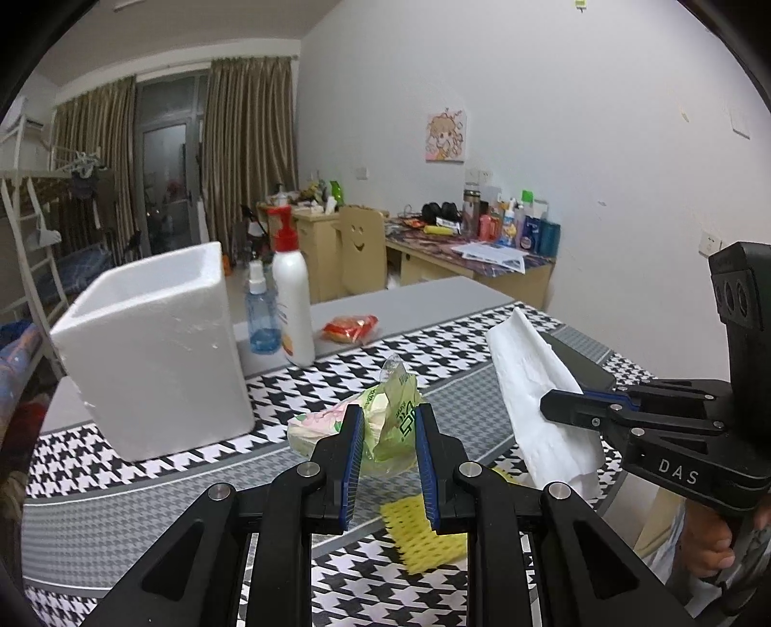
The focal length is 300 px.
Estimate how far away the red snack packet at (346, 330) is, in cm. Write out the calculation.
Real size ≈ 7.7 cm
Edges: (322, 333), (374, 328)
Size in pixels = sqrt((374 - 322)^2 + (333 - 328)^2) = 52 px
Distance from the camera = focal length * real size / size in pixels = 300 * 7.7 / 52 = 44.4 cm
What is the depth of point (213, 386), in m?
0.23
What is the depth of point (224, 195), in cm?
285.3
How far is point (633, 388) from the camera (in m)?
0.13
